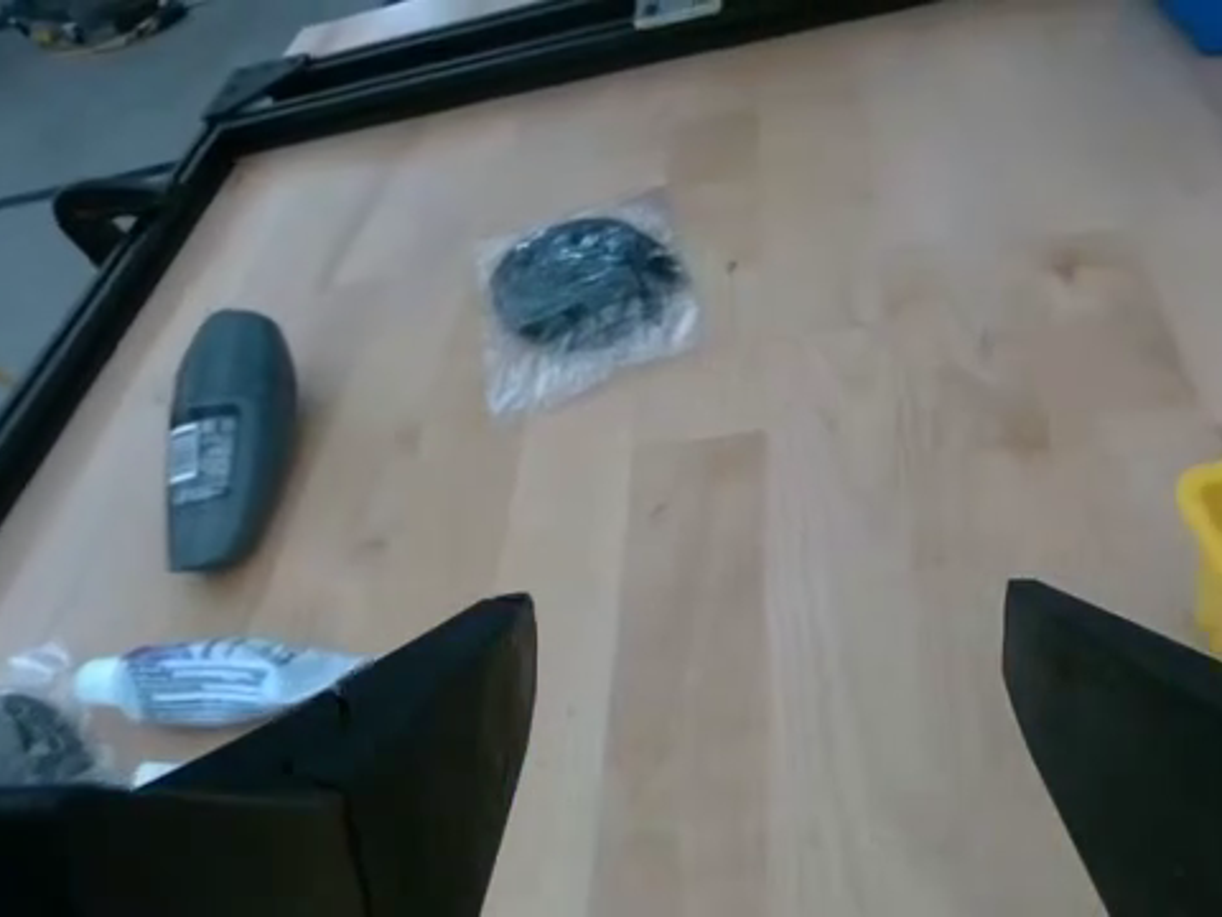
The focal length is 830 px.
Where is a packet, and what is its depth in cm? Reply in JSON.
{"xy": [586, 284], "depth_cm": 35.5}
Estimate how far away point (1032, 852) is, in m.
0.20
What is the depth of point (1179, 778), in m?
0.07
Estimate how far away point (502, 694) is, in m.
0.09
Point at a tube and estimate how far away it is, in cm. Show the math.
Location: (197, 683)
Opposite edges: (225, 640), (225, 727)
Size in pixels = 727 − 640 = 87 px
True size ≈ 2.8 cm
Depth = focal length × true size ÷ size in pixels = 830 × 2.8 ÷ 87 = 26.7 cm
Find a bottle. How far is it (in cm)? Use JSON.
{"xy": [222, 459], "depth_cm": 31.8}
